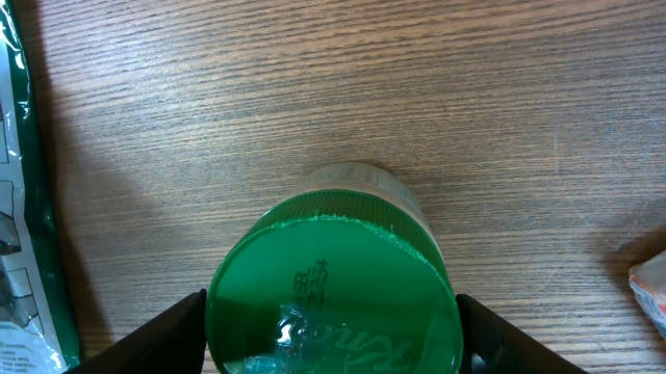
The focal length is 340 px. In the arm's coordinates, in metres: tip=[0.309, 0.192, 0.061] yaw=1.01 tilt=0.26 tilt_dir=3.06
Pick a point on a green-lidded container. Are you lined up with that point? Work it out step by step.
Green-lidded container: at (331, 297)
Spot straight below the gripper: (328, 310)
Gap right in the picture ≈ 0.002 m
Gap up in the picture ≈ 0.010 m
Picture right, in the arm's axes = (cos(yaw), sin(yaw)) = (cos(1.01), sin(1.01)) = (0.532, 0.847)
Picture up, in the arm's axes = (-sin(yaw), cos(yaw)) = (-0.847, 0.532)
Move = gap right × picture right + gap up × picture up = 0.002 × (0.532, 0.847) + 0.010 × (-0.847, 0.532) = (-0.007, 0.007) m
New position = tip + move = (0.309, 0.192) + (-0.007, 0.007) = (0.302, 0.199) m
Distance to move = √((-0.007)² + 0.007²) = 0.010 m
Lined up (within 0.02 m)? 0.010 < 0.02, so yes
